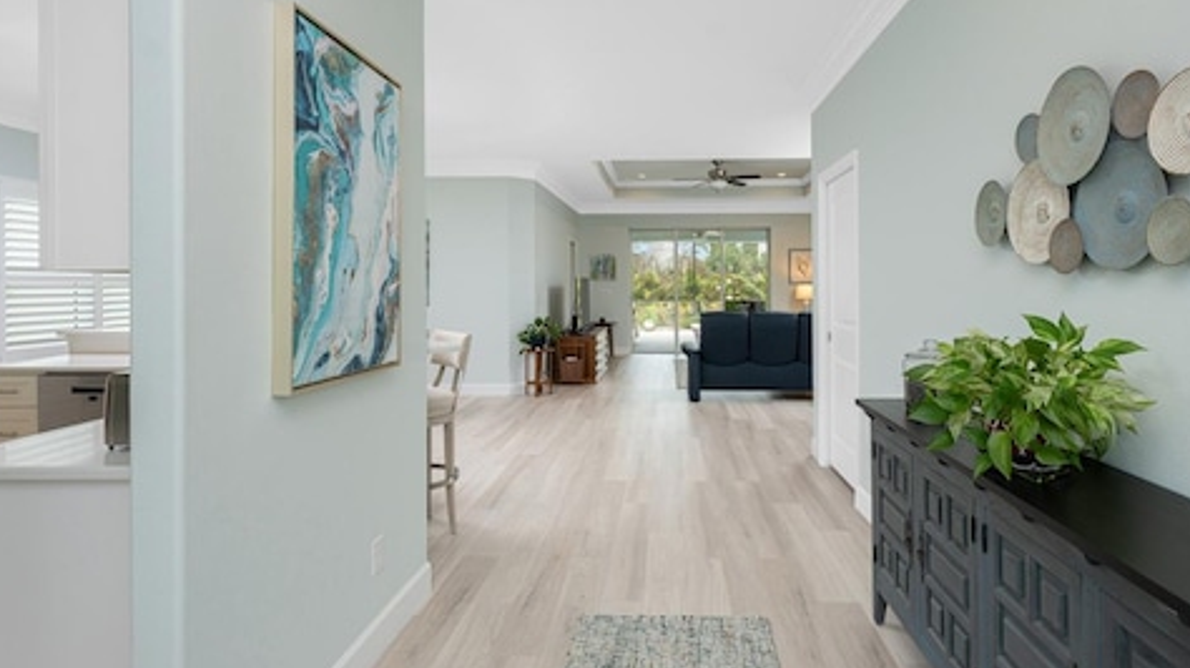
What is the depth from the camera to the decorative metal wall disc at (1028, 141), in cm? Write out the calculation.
Edge pixels: (1027, 113), (1026, 164)
Real size parallel to the image plane ≈ 15.5 cm
Size in the image = sqrt((1027 - 1026)^2 + (164 - 113)^2) = 51 px
Focal length ≈ 690 px
Depth = focal length * real size / size in the image = 690 * 15.5 / 51 = 209.7 cm
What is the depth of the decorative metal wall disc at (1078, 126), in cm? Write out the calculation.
Edge pixels: (1082, 66), (1065, 186)
Real size parallel to the image plane ≈ 32.3 cm
Size in the image = sqrt((1082 - 1065)^2 + (186 - 66)^2) = 121 px
Depth = focal length * real size / size in the image = 690 * 32.3 / 121 = 184.2 cm
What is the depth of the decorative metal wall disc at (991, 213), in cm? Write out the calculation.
Edge pixels: (992, 179), (990, 247)
Real size parallel to the image plane ≈ 23.3 cm
Size in the image = sqrt((992 - 990)^2 + (247 - 179)^2) = 68 px
Depth = focal length * real size / size in the image = 690 * 23.3 / 68 = 236.4 cm
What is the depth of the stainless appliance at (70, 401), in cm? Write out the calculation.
Edge pixels: (38, 401), (103, 401)
Real size parallel to the image plane ≈ 31.3 cm
Size in the image = 103 - 38 = 65 px
Depth = focal length * real size / size in the image = 690 * 31.3 / 65 = 332.3 cm
